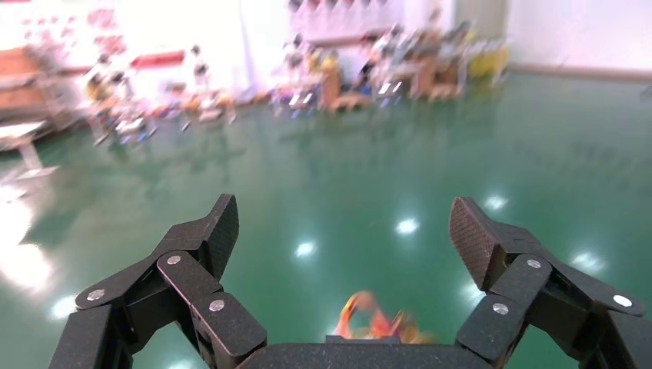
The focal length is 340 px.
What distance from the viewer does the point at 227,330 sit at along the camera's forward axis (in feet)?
0.26

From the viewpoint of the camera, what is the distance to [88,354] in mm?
74

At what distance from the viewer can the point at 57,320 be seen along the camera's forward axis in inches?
75.32

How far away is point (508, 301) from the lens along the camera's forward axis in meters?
0.09

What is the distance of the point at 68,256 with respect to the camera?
8.026 feet

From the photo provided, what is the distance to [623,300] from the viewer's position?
92 millimetres

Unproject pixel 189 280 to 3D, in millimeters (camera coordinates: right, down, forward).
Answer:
(-40, 27, 97)

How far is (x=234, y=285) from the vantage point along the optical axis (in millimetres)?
2166

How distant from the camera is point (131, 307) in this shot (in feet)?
0.31

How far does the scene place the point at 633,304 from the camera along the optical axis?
0.09 metres
